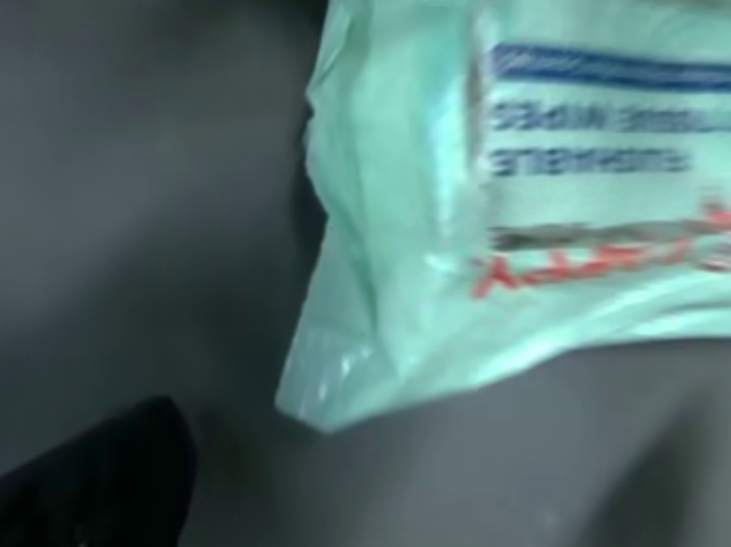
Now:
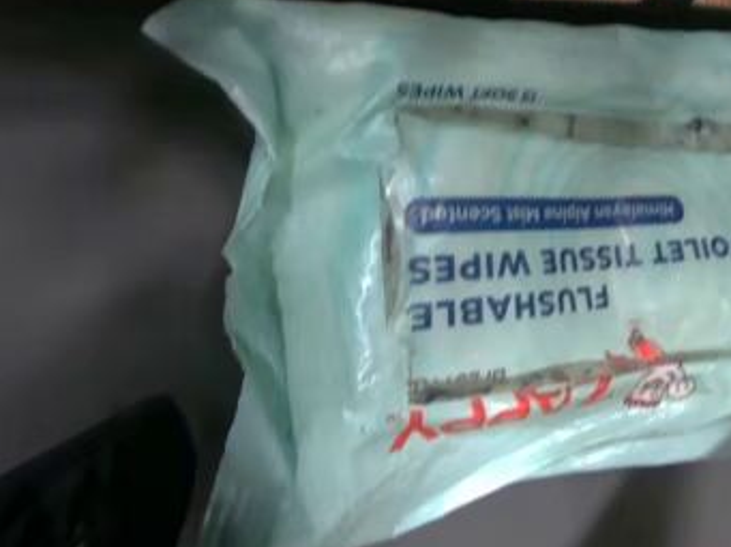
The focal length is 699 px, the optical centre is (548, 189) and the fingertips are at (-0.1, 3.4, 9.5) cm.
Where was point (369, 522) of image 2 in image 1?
[451, 369]
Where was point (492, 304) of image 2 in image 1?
[572, 157]
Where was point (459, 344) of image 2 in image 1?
[542, 193]
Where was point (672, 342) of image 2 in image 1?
out of view
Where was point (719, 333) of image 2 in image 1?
out of view
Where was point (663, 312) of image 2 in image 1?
out of view
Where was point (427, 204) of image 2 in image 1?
[509, 51]
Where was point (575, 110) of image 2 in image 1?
out of view
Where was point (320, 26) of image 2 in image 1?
out of view
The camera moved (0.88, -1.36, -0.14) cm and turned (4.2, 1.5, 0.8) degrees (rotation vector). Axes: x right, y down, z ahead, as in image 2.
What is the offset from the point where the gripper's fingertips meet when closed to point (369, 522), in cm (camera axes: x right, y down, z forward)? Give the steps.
Match in image 1: (451, 369)
Lens distortion: small
Without the rotation = (451, 369) rotated by (-4.2, -1.5, -0.8) degrees = (433, 427)
Disparity in y = 427 − 522 = -95 px
Pixels from centre = 427 − 189 = 238 px
Depth = (focal length × move down − pixels from centre × move ahead) ÷ disparity = (699 × (-1.36) − 238 × (-0.14)) ÷ (-95) = (-950.64 − (-33.32)) ÷ (-95) = -917.32 ÷ (-95) = 9.7 cm
Right of the camera = (x − centre x) × depth ÷ focal length = (369 − 548) × 9.7 ÷ 699 = -2.5 cm
Down from the camera = (y − centre y) × depth ÷ focal length = (522 − 189) × 9.7 ÷ 699 = 4.6 cm
Offset = (right, down, depth) − fingertips = (-2.5, 4.6, 9.7) − (-0.1, 3.4, 9.5) = (-2.4, 1.2, 0.2) cm
Between the fingers? maybe
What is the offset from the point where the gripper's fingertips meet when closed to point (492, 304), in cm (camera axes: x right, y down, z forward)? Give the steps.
Match in image 1: (572, 157)
Lens distortion: small
Without the rotation = (572, 157) rotated by (-4.2, -1.5, -0.8) degrees = (554, 208)
Disparity in y = 208 − 304 = -96 px
Pixels from centre = 208 − 189 = 19 px
Depth = (focal length × move down − pixels from centre × move ahead) ÷ disparity = (699 × (-1.36) − 19 × (-0.14)) ÷ (-96) = (-950.64 − (-2.66)) ÷ (-96) = -947.98 ÷ (-96) = 9.9 cm
Right of the camera = (x − centre x) × depth ÷ focal length = (492 − 548) × 9.9 ÷ 699 = -0.8 cm
Down from the camera = (y − centre y) × depth ÷ focal length = (304 − 189) × 9.9 ÷ 699 = 1.6 cm
Offset = (right, down, depth) − fingertips = (-0.8, 1.6, 9.9) − (-0.1, 3.4, 9.5) = (-0.7, -1.8, 0.4) cm
Between the fingers? maybe
